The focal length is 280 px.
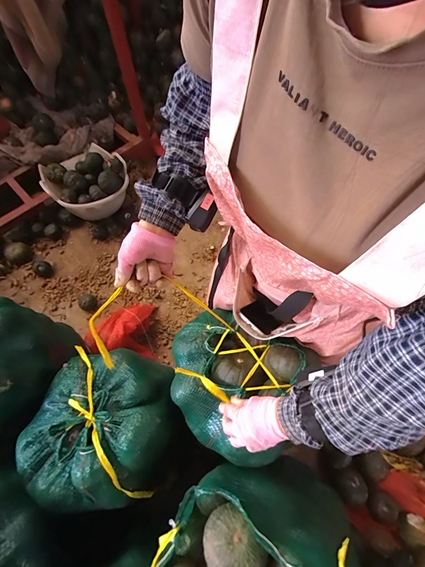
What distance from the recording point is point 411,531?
84.0 centimetres

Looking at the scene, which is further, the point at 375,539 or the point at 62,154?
the point at 62,154

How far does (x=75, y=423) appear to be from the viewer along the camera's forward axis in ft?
1.866

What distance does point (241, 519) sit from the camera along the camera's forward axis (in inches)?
19.01

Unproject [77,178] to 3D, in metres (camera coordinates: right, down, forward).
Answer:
(-0.634, -0.495, 1.301)

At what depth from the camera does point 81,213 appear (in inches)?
51.65

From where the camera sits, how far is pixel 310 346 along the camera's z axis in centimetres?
57.4

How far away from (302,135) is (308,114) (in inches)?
0.47

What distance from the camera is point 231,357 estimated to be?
591 mm

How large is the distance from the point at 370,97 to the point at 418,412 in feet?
0.802

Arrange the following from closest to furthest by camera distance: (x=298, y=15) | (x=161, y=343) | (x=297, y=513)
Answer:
(x=298, y=15) < (x=297, y=513) < (x=161, y=343)

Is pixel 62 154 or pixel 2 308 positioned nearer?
pixel 2 308

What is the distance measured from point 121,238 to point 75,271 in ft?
0.910

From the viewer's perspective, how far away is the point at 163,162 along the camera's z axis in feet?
1.258

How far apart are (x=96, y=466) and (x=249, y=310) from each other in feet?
1.364

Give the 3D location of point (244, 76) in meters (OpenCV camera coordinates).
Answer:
(0.024, -0.151, 0.202)

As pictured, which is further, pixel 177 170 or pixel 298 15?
pixel 177 170

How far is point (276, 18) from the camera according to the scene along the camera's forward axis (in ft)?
0.550

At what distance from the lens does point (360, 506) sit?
0.869 meters

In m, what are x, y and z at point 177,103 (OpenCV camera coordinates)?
(-0.044, -0.227, 0.348)

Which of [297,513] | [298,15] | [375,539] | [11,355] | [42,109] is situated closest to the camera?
[298,15]

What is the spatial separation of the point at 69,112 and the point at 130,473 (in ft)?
6.147

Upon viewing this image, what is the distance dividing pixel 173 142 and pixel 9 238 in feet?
4.415
